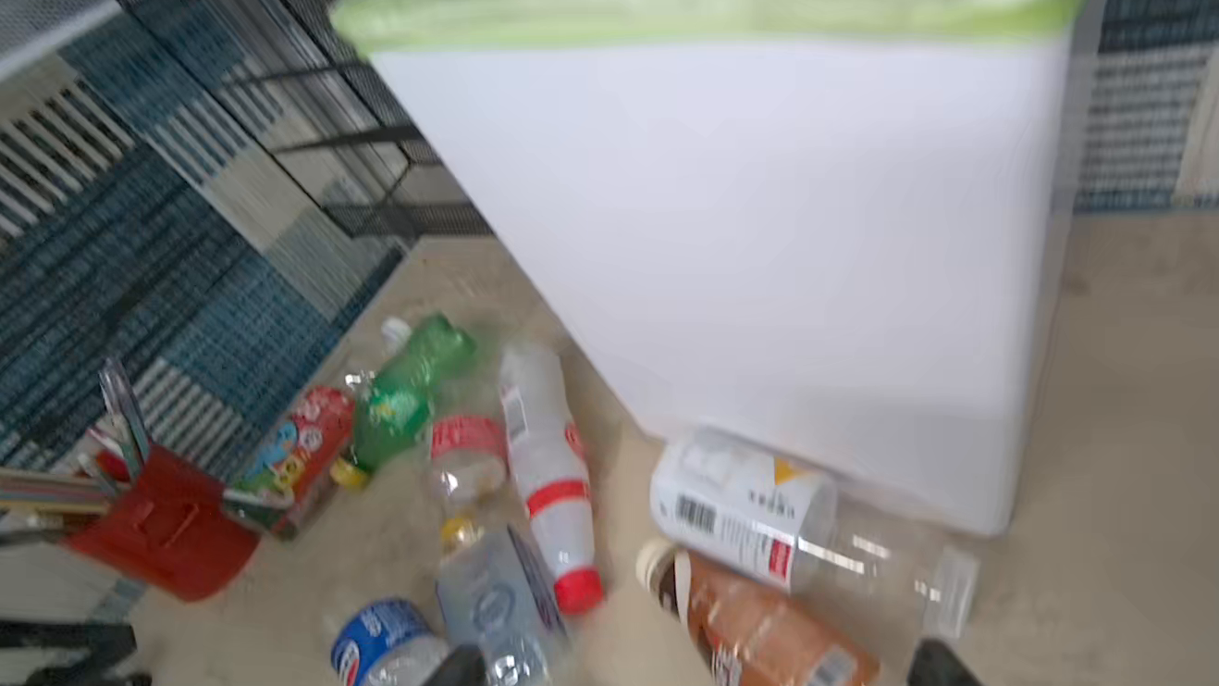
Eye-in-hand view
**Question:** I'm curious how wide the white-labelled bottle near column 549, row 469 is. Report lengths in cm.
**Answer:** 4.9cm.

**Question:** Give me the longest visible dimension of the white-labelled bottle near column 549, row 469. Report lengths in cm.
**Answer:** 20.6cm.

